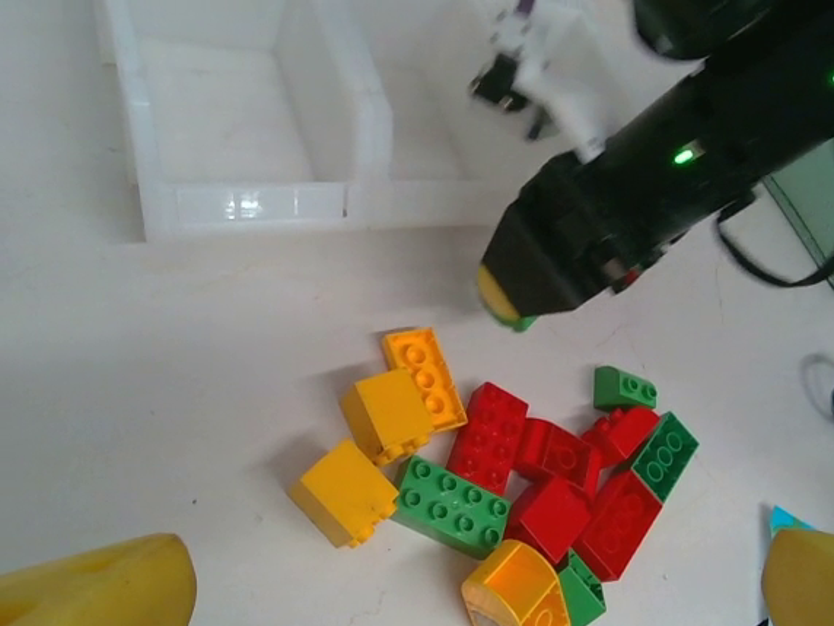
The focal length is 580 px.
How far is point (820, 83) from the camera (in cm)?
19.9
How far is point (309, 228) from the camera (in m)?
0.326
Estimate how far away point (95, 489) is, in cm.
25.2
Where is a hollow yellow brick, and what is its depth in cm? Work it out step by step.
Pixel: (413, 350)
Opposite edges: (404, 332), (443, 430)
Size in pixels = sqrt((443 - 404)**2 + (430 - 332)**2) = 105 px
Physical size ~ 6.3 cm
Distance = focal length * physical size / size in pixels = 580 * 6.3 / 105 = 34.8 cm
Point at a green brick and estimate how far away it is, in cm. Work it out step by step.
Pixel: (448, 509)
Opposite edges: (398, 483), (502, 535)
Size in pixels = sqrt((502 - 398)**2 + (535 - 483)**2) = 116 px
Physical size ~ 6.3 cm
Distance = focal length * physical size / size in pixels = 580 * 6.3 / 116 = 31.5 cm
